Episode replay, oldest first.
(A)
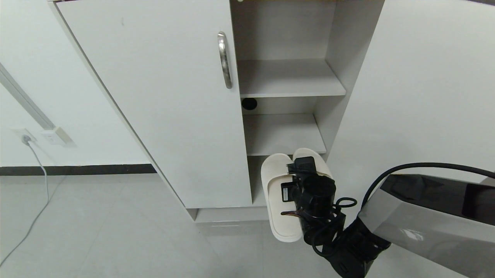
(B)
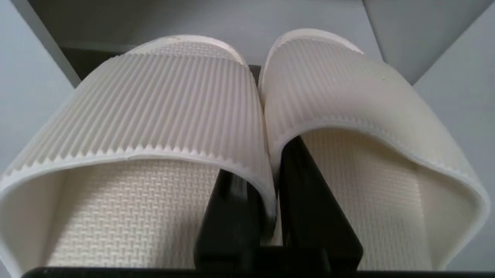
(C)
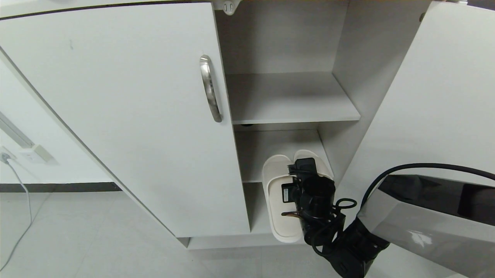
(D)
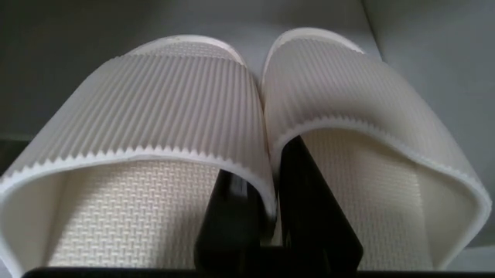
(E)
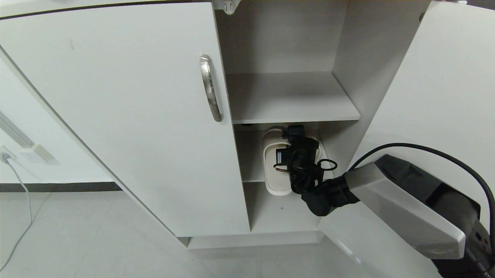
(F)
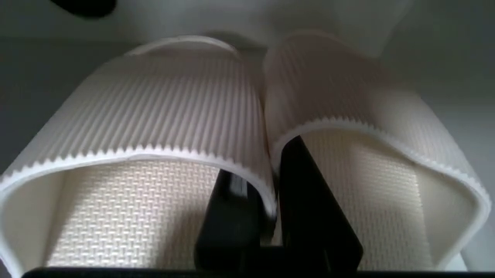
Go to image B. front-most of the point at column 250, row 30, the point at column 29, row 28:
point at column 29, row 28
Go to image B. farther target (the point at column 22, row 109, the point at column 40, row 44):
point at column 22, row 109
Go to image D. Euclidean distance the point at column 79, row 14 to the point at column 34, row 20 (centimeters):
3.7
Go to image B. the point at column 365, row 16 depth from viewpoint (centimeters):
28.2
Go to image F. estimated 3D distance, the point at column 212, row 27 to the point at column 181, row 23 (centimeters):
2.5
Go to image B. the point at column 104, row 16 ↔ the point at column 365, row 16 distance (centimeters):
28.8
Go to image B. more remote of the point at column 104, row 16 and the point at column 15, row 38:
point at column 104, row 16
